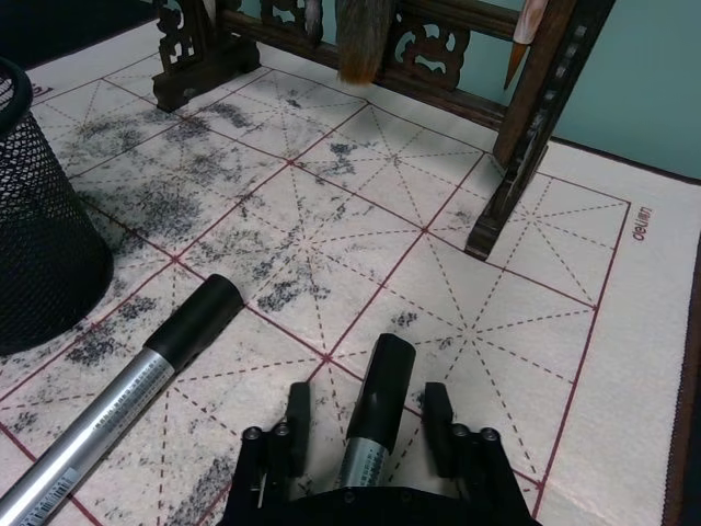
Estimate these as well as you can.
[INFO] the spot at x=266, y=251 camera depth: 23 cm.
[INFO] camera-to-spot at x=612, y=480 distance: 16 cm.
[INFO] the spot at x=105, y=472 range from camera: 16 cm.
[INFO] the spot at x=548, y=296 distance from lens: 22 cm.
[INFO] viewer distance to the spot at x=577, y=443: 17 cm.
